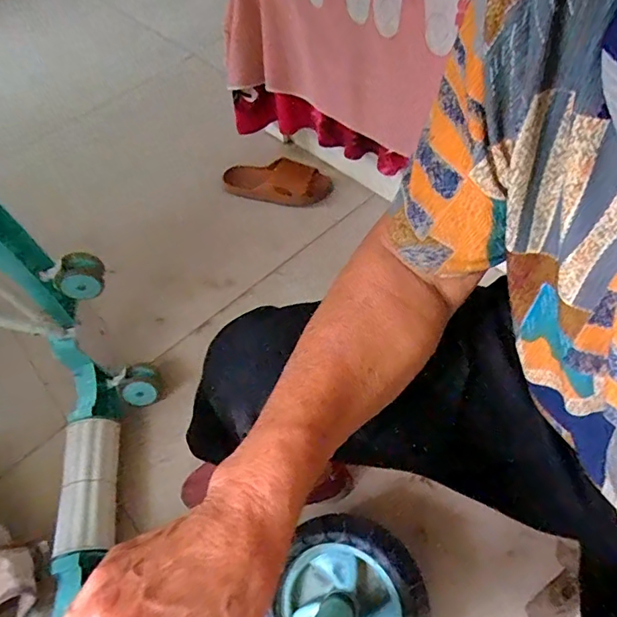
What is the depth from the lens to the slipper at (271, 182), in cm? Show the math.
Edges: (225, 171), (332, 191)
Actual size across the view ≈ 23.2 cm
Apparent size = √((332 − 225)² + (191 − 171)²) = 109 px
Focal length ≈ 490 px
Distance = focal length × actual size / apparent size = 490 × 23.2 / 109 = 104.3 cm
